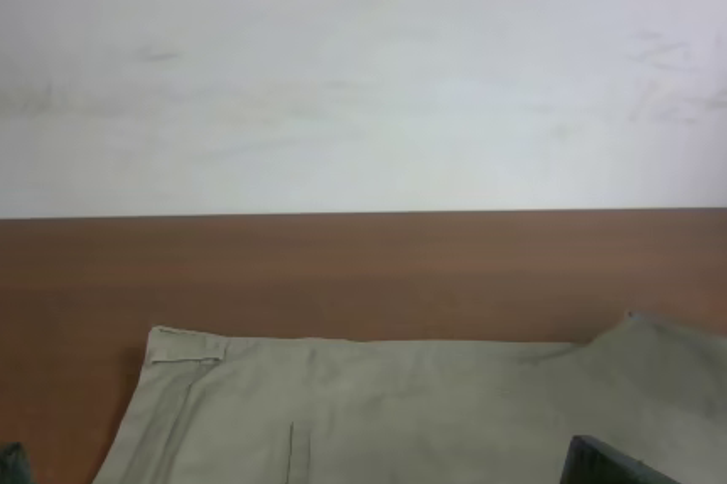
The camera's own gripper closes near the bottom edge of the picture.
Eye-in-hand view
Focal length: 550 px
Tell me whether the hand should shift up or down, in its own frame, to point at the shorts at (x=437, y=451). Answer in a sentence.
Go down.
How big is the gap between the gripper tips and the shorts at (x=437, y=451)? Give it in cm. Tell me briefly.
approx 27.0 centimetres
